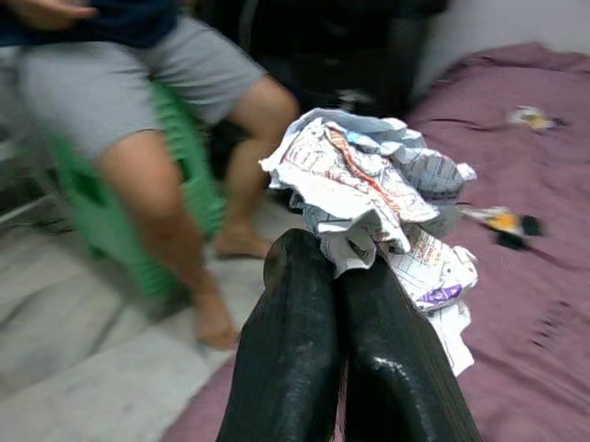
Which of the point at (x=148, y=59) and the point at (x=100, y=157) is the camera farther from? Reply in plain English. Answer: From the camera's viewpoint, the farther of the point at (x=148, y=59) and the point at (x=100, y=157) is the point at (x=148, y=59).
What's the camera's distance to the point at (x=241, y=151) in mm? Reply in plain English. Answer: In this image, the depth of the point at (x=241, y=151) is roughly 944 millimeters.
Find the distance between the point at (x=154, y=285) and the camera. In mm, please. Reply in plain English. Answer: Looking through the camera, the point at (x=154, y=285) is about 1002 millimeters away.
